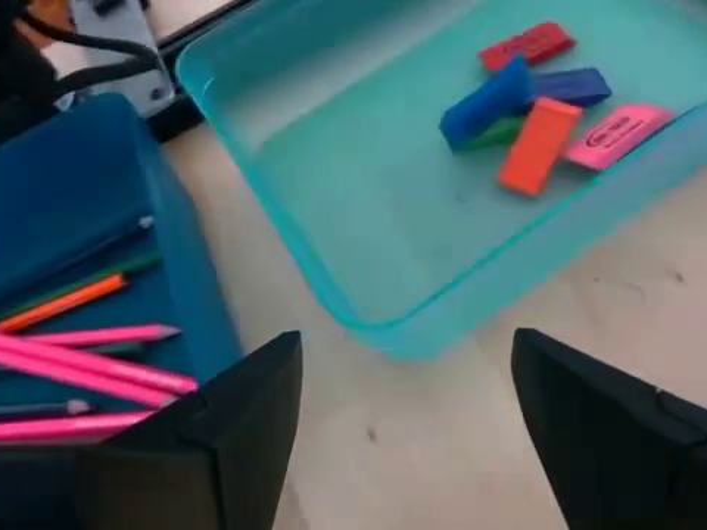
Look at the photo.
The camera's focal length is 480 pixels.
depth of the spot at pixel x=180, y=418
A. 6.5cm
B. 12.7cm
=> A.
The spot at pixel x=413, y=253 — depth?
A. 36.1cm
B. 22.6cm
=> B.
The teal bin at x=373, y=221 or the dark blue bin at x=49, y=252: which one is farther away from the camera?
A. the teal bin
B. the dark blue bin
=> B.
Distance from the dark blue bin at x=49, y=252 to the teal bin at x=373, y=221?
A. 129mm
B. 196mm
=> B.
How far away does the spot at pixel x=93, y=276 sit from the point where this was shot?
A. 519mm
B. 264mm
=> B.
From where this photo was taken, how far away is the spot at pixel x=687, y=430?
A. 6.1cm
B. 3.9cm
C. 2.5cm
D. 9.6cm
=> A.
